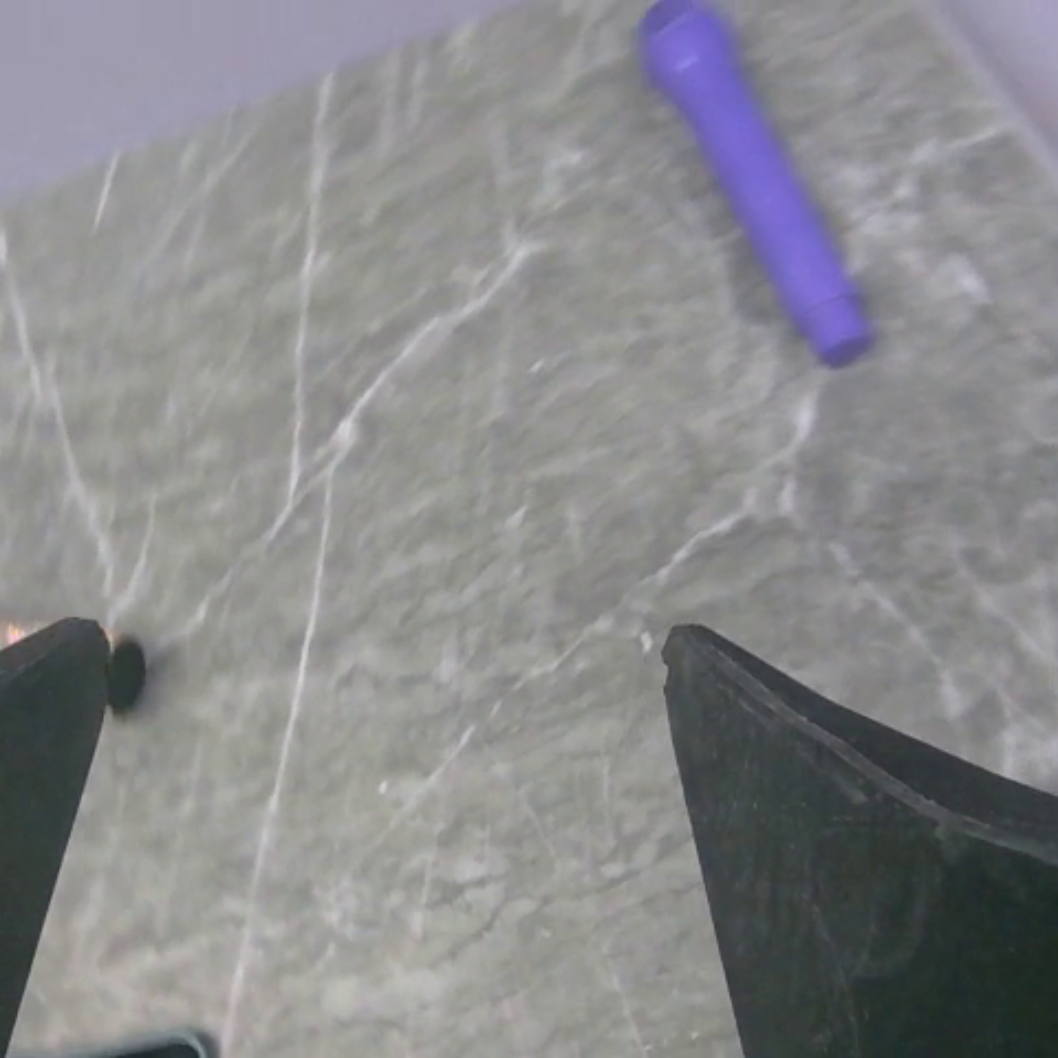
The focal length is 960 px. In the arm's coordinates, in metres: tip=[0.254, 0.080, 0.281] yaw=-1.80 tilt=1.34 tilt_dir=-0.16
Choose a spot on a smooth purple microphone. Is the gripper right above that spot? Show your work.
Smooth purple microphone: pixel (754, 177)
Going straight down, the gripper lands at: (587, 863)
Gap right in the image ≈ 0.107 m
Gap up in the image ≈ 0.310 m
Image right, in the arm's axes = (cos(yaw), sin(yaw)) = (cos(-1.80), sin(-1.80)) = (-0.227, -0.974)
Image up, in the arm's axes = (-sin(yaw), cos(yaw)) = (0.974, -0.227)
Move = gap right × image right + gap up × image up = 0.107 × (-0.227, -0.974) + 0.310 × (0.974, -0.227) = (0.278, -0.175) m
Target = tip + move = (0.254, 0.080) + (0.278, -0.175) = (0.532, -0.095) m
Length of the move = √(0.278² + (-0.175)²) = 0.328 m
Lined up (within 0.02 m)? 0.328 ≥ 0.02, so no
